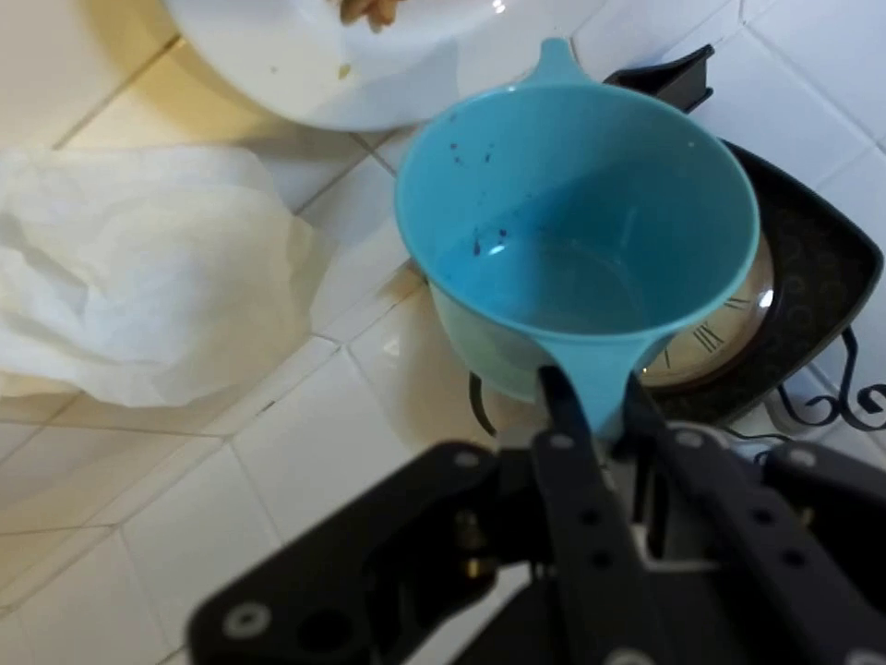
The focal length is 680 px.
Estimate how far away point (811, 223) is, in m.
0.349
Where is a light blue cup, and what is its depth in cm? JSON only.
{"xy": [578, 218], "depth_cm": 22.6}
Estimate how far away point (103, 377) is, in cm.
26.7
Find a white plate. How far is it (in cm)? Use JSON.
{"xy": [459, 47], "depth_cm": 29.5}
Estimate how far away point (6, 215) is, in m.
0.228
